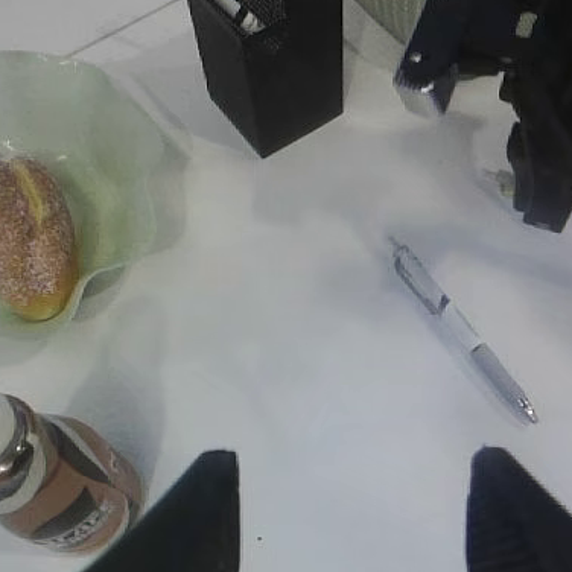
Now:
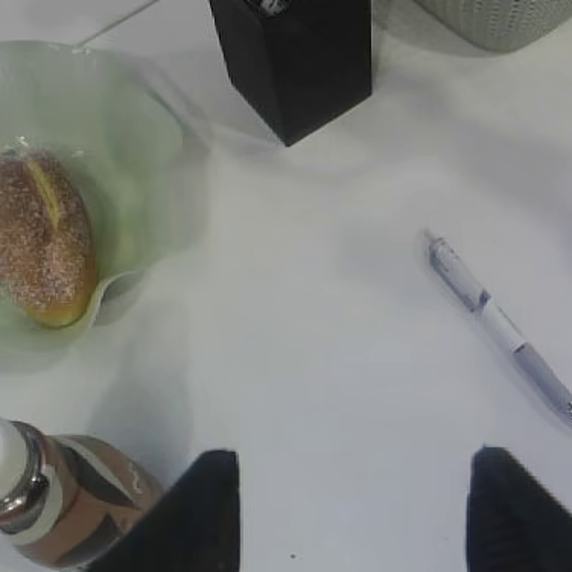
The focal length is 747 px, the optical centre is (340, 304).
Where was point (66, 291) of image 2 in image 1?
[47, 285]
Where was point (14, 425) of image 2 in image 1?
[4, 396]
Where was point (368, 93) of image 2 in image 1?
[340, 111]
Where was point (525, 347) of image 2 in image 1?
[481, 347]
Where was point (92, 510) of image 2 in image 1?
[71, 483]
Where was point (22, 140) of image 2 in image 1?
[7, 144]
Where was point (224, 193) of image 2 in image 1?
[201, 200]
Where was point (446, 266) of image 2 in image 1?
[409, 272]
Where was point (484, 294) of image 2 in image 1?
[444, 298]
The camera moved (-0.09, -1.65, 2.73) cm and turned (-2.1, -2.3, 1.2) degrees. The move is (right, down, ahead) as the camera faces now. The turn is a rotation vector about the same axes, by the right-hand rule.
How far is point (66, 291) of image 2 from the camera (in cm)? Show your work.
Match in image 1: (47, 285)
Lens distortion: small
With the camera's turn undone = (47, 285) rotated by (2.1, 2.3, -1.2) degrees = (80, 264)
Parallax in y = 264 - 291 = -27 px
Pixels from centre = 264 - 304 = -40 px
Depth = (focal length * move down - pixels from centre * move ahead) / parallax = (747 * (-1.65) - (-40) * 2.73) / (-27) = (-1232.55 - (-109.2)) / (-27) = -1123.35 / (-27) = 41.6 cm
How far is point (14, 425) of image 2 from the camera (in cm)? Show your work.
Match in image 1: (4, 396)
Lens distortion: small
With the camera's turn undone = (4, 396) rotated by (2.1, 2.3, -1.2) degrees = (42, 374)
Parallax in y = 374 - 425 = -51 px
Pixels from centre = 374 - 304 = 70 px
Depth = (focal length * move down - pixels from centre * move ahead) / parallax = (747 * (-1.65) - 70 * 2.73) / (-51) = (-1232.55 - 191.1) / (-51) = -1423.65 / (-51) = 27.9 cm
